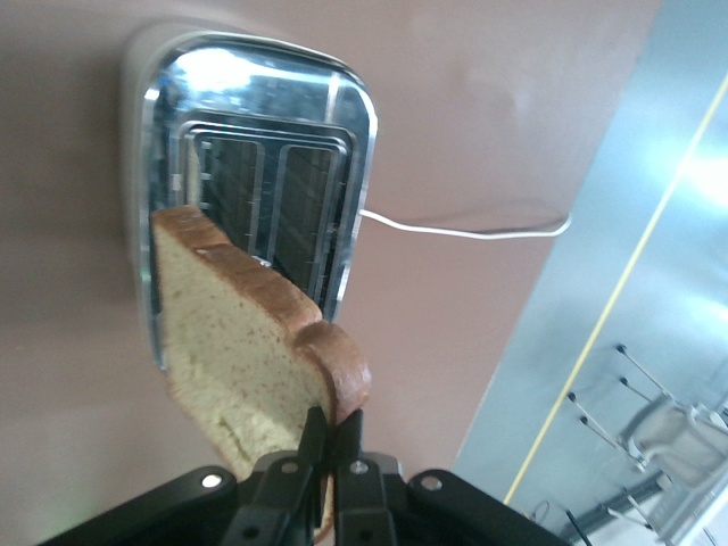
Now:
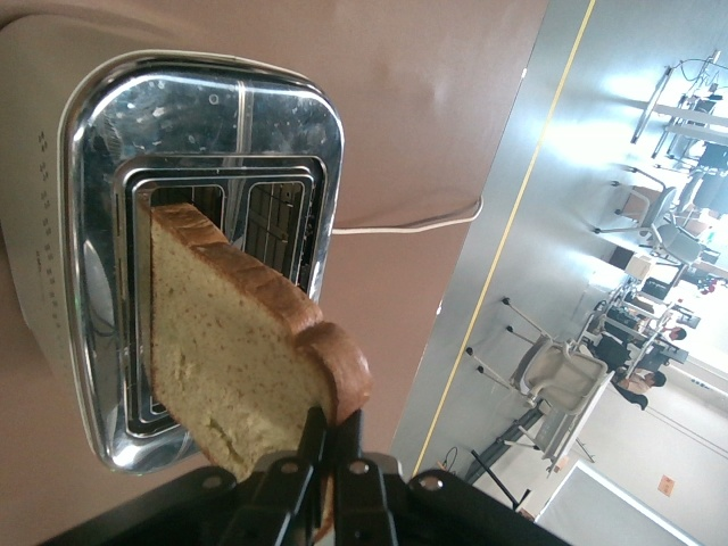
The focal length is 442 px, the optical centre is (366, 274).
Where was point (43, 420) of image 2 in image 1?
[137, 347]
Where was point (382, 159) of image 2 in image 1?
[455, 163]
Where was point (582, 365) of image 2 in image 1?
[711, 436]
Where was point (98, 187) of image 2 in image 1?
[162, 131]
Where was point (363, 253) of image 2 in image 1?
[431, 253]
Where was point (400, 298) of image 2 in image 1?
[470, 306]
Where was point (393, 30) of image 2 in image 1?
[470, 39]
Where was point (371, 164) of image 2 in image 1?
[443, 166]
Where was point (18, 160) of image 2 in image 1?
[130, 122]
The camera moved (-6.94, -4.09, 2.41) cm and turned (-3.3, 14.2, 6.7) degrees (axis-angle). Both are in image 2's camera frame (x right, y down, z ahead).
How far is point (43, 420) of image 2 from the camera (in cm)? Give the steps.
Match in image 1: (137, 347)
Lens distortion: small
Without the rotation = (137, 347) rotated by (3.3, -14.2, -6.7) degrees = (-11, 370)
Disparity in x = -11 - 43 = -54 px
Pixels from centre = -11 - 366 = -377 px
Depth = (focal length * move right - pixels from centre * move ahead) / disparity = (442 * (-6.94) - (-377) * 2.41) / (-54) = (-3067.48 - (-908.57)) / (-54) = -2158.91 / (-54) = 40.0 cm
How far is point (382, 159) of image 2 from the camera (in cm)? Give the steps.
Match in image 1: (455, 163)
Lens distortion: small
Without the rotation = (455, 163) rotated by (3.3, -14.2, -6.7) degrees = (330, 134)
Disparity in x = 330 - 382 = -52 px
Pixels from centre = 330 - 366 = -36 px
Depth = (focal length * move right - pixels from centre * move ahead) / disparity = (442 * (-6.94) - (-36) * 2.41) / (-52) = (-3067.48 - (-86.76)) / (-52) = -2980.72 / (-52) = 57.3 cm
